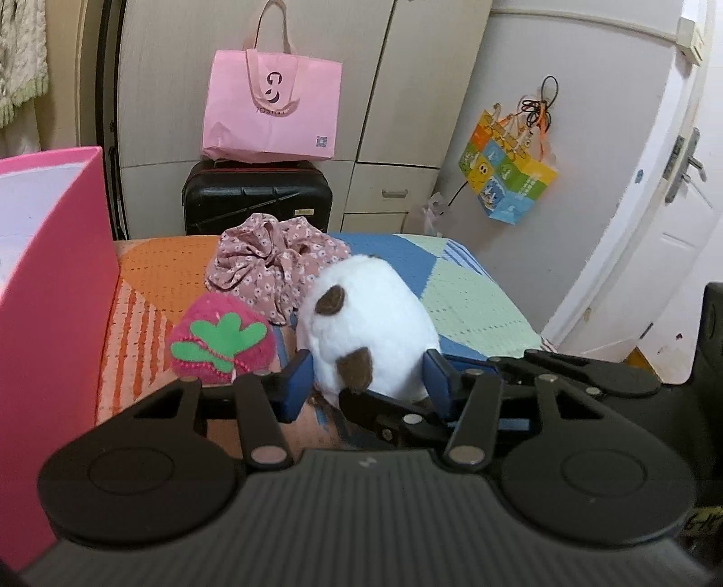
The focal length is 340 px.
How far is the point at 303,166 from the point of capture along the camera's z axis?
0.808 m

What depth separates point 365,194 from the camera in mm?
1105

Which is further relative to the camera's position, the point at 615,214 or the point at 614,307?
the point at 614,307

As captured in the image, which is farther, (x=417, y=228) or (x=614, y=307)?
(x=417, y=228)

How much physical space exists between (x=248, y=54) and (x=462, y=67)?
0.680m

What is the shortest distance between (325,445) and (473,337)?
0.157m

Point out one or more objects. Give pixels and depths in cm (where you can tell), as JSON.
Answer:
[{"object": "floral scrunchie", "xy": [271, 266], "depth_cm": 23.5}, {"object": "strawberry plush", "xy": [222, 338], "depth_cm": 17.4}, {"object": "white plush toy", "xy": [368, 325], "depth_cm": 14.5}, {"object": "white door", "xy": [669, 216]}]

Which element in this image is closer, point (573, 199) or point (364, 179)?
point (573, 199)

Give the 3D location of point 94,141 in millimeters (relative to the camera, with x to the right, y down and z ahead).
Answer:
(-839, -426, 721)

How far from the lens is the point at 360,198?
110.6cm

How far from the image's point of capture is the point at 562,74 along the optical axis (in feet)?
2.159

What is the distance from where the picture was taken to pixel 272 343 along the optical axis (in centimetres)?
19.3

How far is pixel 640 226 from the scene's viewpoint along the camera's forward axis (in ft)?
2.072

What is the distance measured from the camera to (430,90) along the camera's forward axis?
3.063 ft

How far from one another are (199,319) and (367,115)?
0.903 metres

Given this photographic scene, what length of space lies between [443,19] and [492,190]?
22.30 inches

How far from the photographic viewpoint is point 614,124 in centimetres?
55.5

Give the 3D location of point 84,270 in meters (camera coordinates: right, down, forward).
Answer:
(-0.165, -0.005, 0.147)
